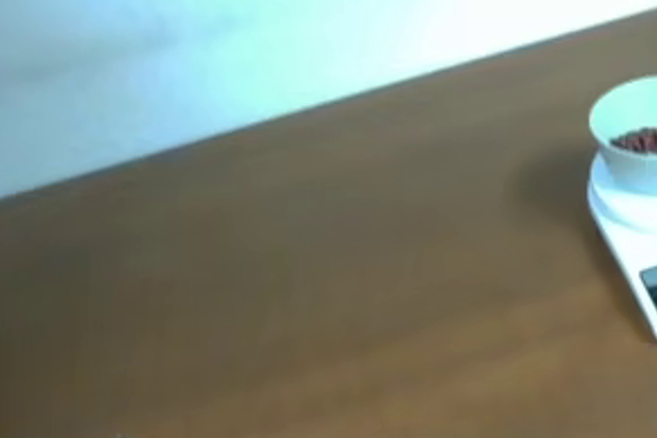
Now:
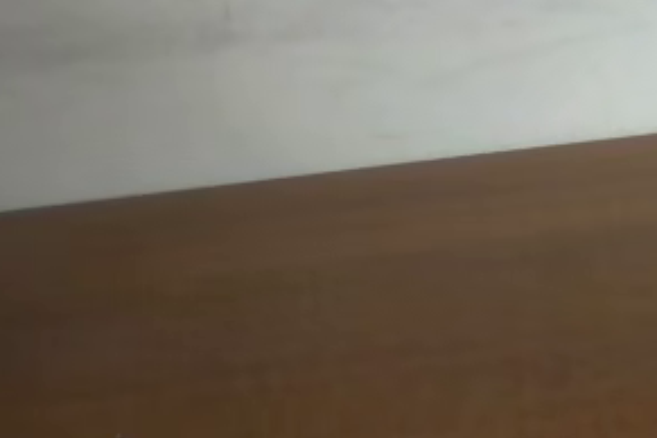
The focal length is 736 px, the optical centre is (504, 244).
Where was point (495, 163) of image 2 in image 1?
[372, 98]
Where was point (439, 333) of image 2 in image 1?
[355, 216]
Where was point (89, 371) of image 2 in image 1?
[146, 277]
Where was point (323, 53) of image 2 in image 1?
[236, 40]
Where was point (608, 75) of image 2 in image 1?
[440, 23]
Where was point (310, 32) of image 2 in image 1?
[223, 27]
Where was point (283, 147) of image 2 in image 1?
[219, 111]
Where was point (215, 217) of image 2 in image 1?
[185, 169]
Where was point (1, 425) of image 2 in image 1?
[108, 315]
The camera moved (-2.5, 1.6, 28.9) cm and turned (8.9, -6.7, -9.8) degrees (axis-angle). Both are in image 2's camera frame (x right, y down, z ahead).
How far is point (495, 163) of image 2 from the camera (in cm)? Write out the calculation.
In image 1: (372, 98)
Lens distortion: small
Corrected for the turn = (372, 98) rotated by (-8.9, 6.7, 9.8) degrees = (477, 202)
Shift in y = 202 - 163 = 39 px
Pixels from centre = 202 - 244 = -42 px
Depth = (focal length * move down - pixels from centre * move ahead) / shift = (736 * 1.6 - (-42) * 28.9) / 39 = (1177.6 - (-1213.8)) / 39 = 2391.4 / 39 = 61.3 cm
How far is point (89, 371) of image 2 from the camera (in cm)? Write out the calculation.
In image 1: (146, 277)
Lens distortion: small
Corrected for the turn = (146, 277) rotated by (-8.9, 6.7, 9.8) degrees = (233, 336)
Shift in x = 233 - 89 = 144 px
Pixels from centre = 233 - 504 = -271 px
Depth = (focal length * move right - pixels from centre * move ahead) / shift = (736 * (-2.5) - (-271) * 28.9) / 144 = (-1840 - (-7831.9)) / 144 = 5991.9 / 144 = 41.6 cm
